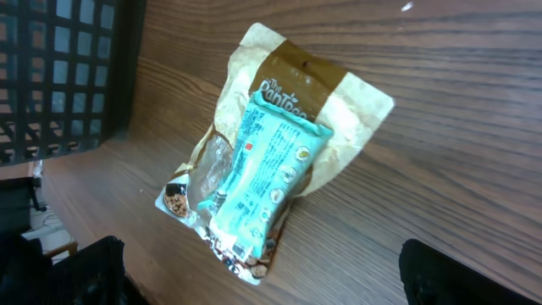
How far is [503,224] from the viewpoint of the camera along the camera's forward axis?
175 millimetres

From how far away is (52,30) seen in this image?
0.958ft

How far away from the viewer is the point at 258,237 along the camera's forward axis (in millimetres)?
226

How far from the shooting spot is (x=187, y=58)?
0.335m

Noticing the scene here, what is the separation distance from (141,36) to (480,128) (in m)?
0.407

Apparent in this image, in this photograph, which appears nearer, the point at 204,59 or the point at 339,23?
the point at 339,23

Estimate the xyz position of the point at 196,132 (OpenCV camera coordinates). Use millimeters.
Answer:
(-89, -23, 336)

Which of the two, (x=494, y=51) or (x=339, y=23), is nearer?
(x=494, y=51)

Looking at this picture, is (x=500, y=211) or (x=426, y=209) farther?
(x=426, y=209)

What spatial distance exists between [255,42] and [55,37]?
22.2 cm

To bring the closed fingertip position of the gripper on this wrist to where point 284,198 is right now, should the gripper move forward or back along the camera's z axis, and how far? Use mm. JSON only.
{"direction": "forward", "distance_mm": 129}

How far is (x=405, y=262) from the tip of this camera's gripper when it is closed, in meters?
0.046

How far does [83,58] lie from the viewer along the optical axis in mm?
327

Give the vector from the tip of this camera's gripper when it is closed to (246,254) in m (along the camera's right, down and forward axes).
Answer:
(-0.021, 0.064, 0.168)

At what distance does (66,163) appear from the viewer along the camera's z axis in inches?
23.18

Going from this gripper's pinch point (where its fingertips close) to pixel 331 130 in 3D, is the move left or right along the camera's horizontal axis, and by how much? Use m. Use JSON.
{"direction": "right", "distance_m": 0.052}

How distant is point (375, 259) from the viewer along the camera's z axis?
0.224m

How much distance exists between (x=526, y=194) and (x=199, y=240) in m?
0.320

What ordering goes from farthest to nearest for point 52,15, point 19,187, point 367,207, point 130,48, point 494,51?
1. point 19,187
2. point 130,48
3. point 52,15
4. point 367,207
5. point 494,51

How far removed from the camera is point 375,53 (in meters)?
0.211

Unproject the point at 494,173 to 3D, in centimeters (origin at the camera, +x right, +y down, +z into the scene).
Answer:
(14.6, 1.4, 17.5)

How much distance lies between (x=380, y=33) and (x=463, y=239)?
16.0 cm

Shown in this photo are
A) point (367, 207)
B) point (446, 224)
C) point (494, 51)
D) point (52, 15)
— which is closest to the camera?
point (494, 51)

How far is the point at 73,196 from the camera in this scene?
583mm

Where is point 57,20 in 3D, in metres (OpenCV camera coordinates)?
(-0.227, -0.140, 0.292)

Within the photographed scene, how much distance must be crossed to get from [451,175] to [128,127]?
1.383 ft

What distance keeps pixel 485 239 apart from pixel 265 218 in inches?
6.00
